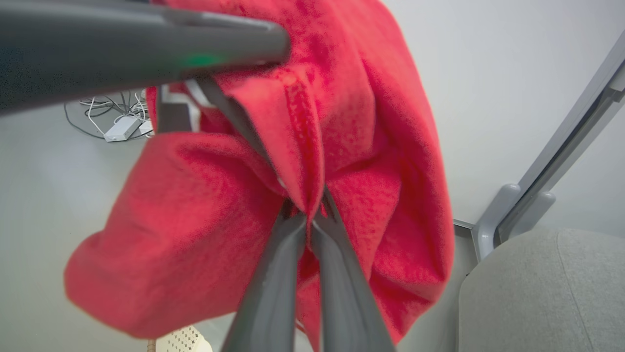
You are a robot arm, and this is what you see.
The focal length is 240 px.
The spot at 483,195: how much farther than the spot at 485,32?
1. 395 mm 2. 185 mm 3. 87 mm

2.

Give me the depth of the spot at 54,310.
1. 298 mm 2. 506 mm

2.

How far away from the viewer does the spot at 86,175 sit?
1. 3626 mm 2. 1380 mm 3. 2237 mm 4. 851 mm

4.

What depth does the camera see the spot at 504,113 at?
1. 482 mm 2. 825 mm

1.

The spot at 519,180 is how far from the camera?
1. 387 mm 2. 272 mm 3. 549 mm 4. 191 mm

3.

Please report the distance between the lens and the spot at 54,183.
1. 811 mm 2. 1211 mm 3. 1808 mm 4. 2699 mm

1.

